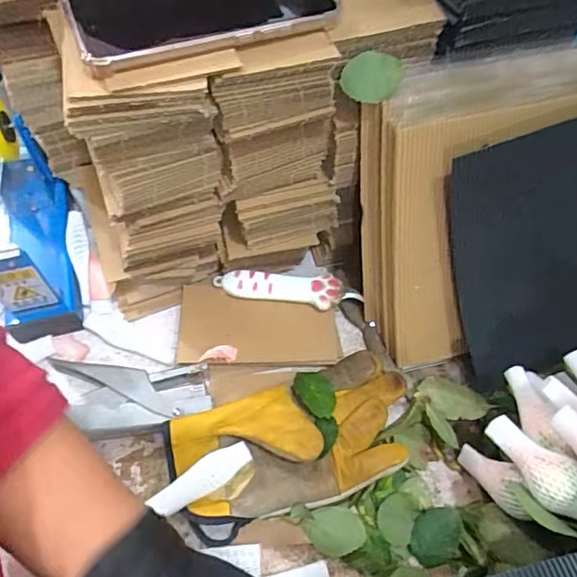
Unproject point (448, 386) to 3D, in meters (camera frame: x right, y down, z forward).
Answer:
(0.138, 0.084, 0.450)

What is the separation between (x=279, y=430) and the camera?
1.336 ft

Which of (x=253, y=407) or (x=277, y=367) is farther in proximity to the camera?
(x=277, y=367)

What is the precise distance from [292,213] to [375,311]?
116mm

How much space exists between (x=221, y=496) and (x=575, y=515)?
24.1cm

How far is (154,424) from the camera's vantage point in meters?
0.42

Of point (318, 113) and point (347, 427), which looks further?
point (347, 427)

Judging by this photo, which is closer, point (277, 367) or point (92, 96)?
point (92, 96)

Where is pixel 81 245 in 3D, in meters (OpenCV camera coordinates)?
(-0.198, -0.042, 0.501)

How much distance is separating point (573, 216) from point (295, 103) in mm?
220

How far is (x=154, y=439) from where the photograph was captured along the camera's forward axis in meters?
0.44

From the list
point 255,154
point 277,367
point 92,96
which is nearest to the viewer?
point 92,96

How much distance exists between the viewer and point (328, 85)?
1.130ft

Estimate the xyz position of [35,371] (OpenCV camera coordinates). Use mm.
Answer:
(-140, 46, 288)

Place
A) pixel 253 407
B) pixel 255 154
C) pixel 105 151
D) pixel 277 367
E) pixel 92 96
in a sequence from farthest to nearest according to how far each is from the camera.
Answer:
pixel 277 367, pixel 253 407, pixel 255 154, pixel 105 151, pixel 92 96

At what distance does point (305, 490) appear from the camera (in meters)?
0.40

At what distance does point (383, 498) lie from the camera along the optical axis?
408mm

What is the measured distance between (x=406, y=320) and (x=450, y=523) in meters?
0.16

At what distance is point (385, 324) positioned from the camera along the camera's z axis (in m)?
0.46

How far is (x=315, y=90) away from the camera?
34.6 centimetres

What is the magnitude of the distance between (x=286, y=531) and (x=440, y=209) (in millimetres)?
271

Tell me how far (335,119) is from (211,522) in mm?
311

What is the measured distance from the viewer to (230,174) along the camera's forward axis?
388mm
